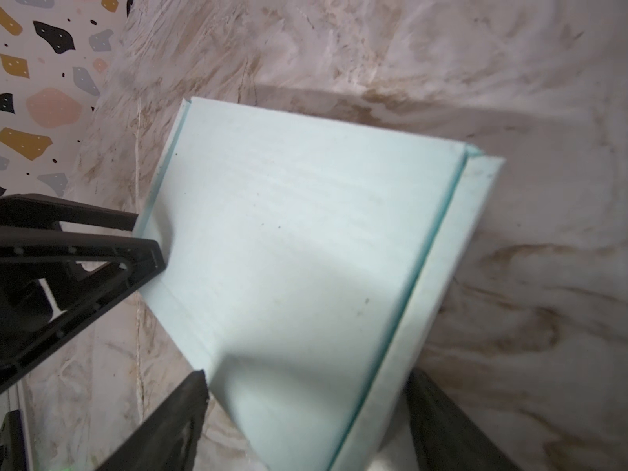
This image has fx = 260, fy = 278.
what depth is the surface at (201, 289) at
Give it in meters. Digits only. 0.112
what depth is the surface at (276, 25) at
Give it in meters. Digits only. 0.181
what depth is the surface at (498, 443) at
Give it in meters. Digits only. 0.085
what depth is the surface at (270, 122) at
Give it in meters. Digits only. 0.110
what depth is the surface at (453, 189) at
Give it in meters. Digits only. 0.072
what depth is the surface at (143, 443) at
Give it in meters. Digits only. 0.062
